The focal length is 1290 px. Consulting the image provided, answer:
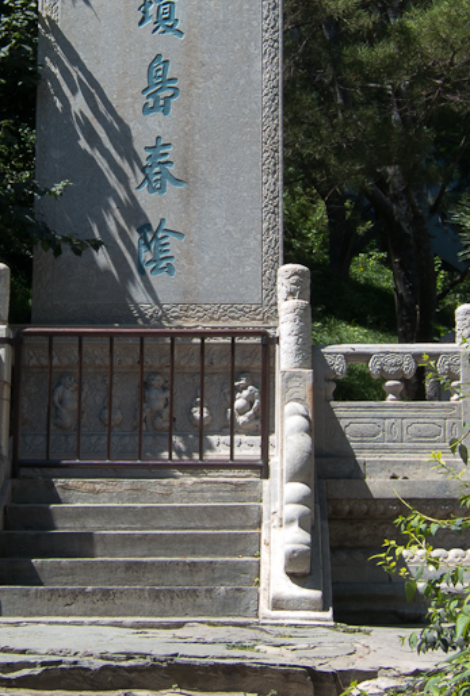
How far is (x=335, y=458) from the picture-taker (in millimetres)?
6887

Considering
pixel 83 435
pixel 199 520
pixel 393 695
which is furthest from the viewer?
pixel 83 435

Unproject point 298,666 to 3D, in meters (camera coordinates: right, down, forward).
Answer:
(0.23, 1.16, 4.81)

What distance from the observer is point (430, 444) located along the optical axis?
6.91 meters

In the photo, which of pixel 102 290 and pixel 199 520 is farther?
pixel 102 290

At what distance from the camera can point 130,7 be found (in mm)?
8434

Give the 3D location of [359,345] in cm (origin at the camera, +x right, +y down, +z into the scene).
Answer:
(66, -1, 692)

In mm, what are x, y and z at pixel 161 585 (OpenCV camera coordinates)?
(-347, 1117, 6157)

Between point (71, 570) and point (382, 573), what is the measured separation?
5.43 ft

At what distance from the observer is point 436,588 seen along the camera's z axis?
368 cm

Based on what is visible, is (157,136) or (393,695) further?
(157,136)

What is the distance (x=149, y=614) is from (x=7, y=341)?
1.84 m

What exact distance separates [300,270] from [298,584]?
167 centimetres

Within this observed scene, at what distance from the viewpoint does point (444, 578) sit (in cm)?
371

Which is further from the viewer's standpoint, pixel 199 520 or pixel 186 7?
pixel 186 7

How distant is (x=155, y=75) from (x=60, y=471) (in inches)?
109

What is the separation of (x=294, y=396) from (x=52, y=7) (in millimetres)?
3584

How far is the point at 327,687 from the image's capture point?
477 centimetres

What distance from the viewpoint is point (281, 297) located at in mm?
6797

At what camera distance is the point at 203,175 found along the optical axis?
8.29 metres

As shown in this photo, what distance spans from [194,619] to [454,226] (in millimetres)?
9667

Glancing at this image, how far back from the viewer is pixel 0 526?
655 centimetres

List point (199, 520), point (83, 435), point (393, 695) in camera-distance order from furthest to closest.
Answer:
1. point (83, 435)
2. point (199, 520)
3. point (393, 695)
